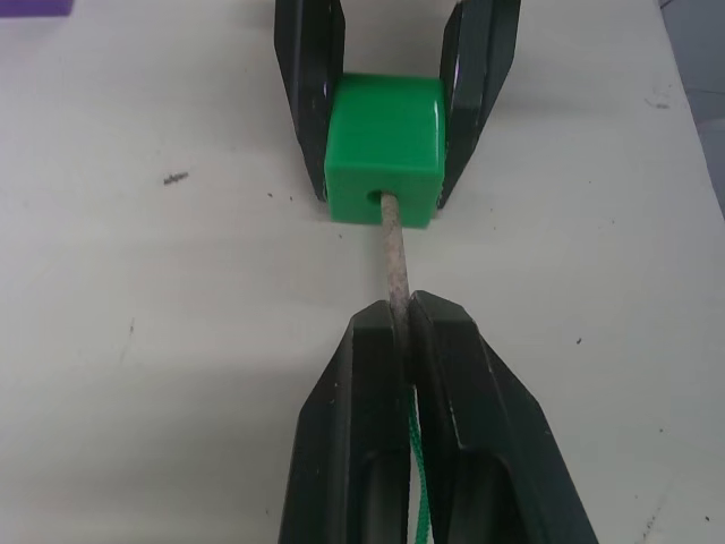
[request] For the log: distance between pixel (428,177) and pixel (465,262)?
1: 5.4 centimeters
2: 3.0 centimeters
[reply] 2
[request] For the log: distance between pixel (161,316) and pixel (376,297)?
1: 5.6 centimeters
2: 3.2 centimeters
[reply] 1
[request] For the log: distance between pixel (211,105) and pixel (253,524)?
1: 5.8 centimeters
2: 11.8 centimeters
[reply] 2
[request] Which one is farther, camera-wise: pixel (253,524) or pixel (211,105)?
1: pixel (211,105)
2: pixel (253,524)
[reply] 1
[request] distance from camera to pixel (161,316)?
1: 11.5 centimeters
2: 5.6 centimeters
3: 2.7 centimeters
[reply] 1
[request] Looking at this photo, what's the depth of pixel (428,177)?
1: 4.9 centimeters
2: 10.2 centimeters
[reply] 2
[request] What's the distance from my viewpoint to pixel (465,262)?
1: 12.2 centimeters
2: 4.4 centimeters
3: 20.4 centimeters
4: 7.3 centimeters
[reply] 1
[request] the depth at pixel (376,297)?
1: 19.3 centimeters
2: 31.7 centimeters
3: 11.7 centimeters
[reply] 3
